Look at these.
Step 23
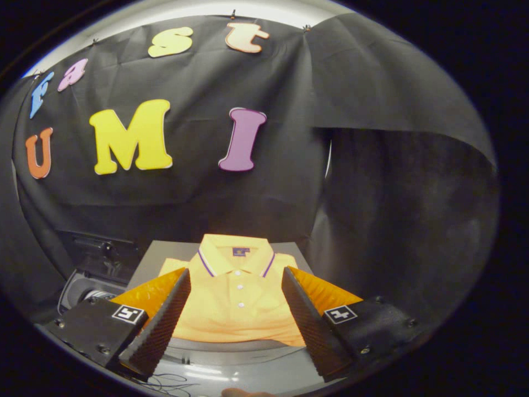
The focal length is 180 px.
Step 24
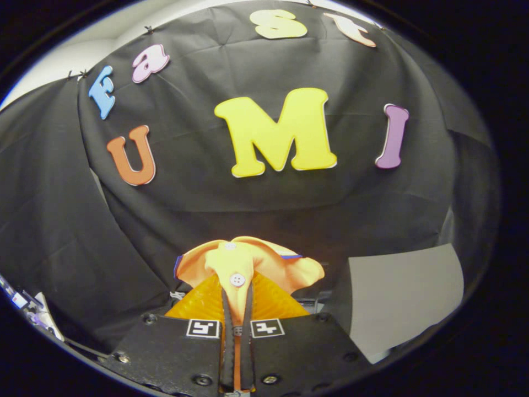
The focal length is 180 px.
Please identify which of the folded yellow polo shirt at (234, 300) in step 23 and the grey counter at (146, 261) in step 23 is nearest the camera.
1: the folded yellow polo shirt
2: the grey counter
1

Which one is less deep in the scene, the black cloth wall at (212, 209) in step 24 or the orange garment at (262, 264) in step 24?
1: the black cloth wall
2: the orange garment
2

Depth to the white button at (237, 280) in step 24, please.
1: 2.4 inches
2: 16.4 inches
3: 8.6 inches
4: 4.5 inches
4

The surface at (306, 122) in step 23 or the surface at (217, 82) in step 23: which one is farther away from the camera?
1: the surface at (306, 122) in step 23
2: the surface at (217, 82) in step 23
1

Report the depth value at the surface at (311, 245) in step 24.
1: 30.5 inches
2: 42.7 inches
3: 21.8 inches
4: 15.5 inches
1

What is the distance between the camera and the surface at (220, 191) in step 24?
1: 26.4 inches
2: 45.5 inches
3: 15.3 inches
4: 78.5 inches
1

